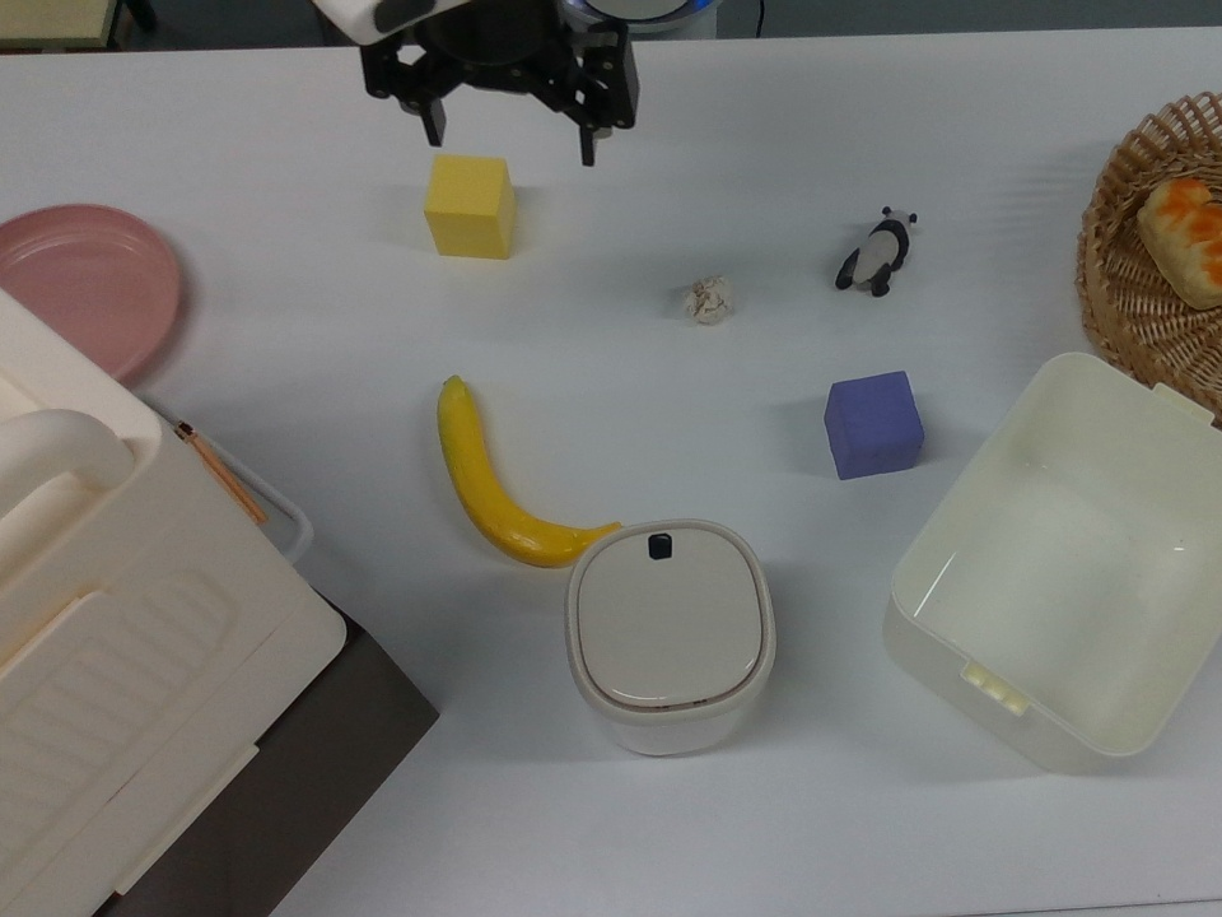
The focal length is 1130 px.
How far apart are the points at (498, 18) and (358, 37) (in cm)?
7.5
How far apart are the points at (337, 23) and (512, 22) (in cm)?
9.0
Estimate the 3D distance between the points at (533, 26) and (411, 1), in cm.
7.6
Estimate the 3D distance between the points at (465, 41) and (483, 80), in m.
0.069
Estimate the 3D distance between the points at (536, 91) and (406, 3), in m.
0.125
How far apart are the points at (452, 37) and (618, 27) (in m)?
0.094
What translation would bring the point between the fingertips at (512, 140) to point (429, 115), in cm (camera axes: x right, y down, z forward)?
-4.2, -0.6, -3.2
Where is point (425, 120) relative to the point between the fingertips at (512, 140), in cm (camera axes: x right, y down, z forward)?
-4.5, -0.4, -2.9
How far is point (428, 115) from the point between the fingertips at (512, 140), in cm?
5.5
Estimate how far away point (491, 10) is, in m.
0.539
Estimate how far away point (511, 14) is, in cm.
54.6
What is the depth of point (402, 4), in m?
0.501
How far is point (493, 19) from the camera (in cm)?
54.5
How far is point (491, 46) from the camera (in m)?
0.562
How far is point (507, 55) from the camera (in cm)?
57.1
